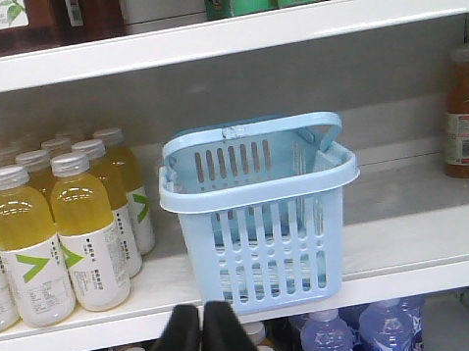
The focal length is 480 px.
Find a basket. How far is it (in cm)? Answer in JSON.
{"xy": [266, 246], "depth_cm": 47.9}
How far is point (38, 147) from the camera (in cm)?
67.4
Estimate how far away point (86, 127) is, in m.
0.826
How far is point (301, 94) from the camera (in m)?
0.825
